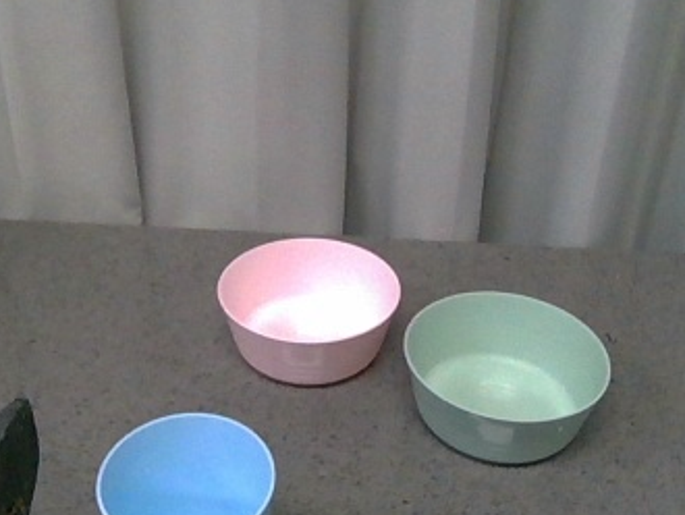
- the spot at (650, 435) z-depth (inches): 19.9
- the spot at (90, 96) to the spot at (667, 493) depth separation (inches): 6.2
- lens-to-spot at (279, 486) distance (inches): 18.1
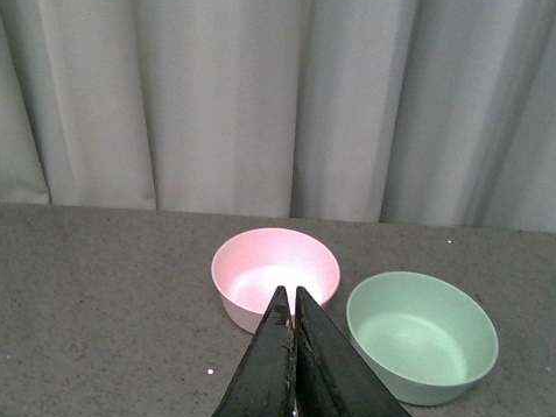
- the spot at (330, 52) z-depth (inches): 19.4
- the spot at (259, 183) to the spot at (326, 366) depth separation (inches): 19.1
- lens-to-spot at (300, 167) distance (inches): 22.9
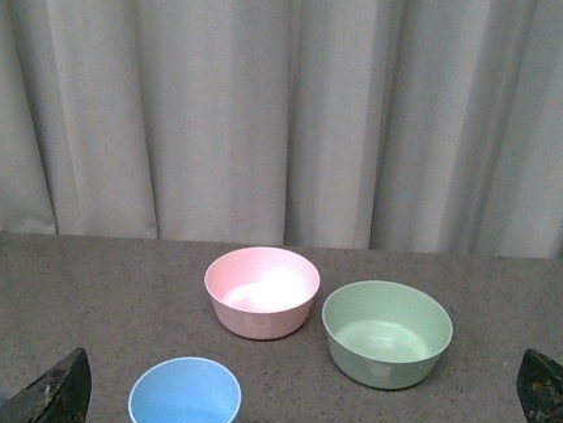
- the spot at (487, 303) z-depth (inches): 23.4
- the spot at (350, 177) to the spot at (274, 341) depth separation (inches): 5.1
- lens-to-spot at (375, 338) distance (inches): 20.7
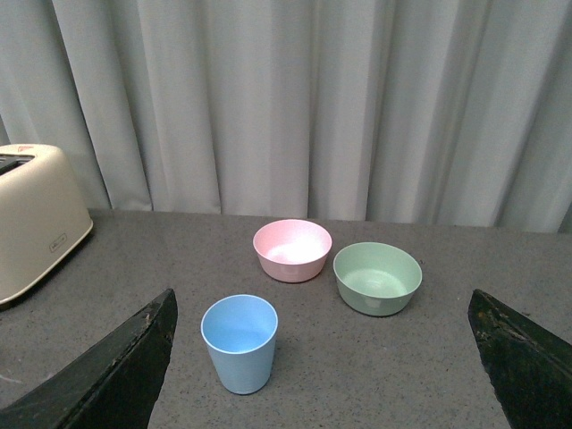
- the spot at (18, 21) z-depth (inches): 20.8
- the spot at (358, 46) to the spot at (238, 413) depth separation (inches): 6.9
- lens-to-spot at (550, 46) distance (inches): 20.2
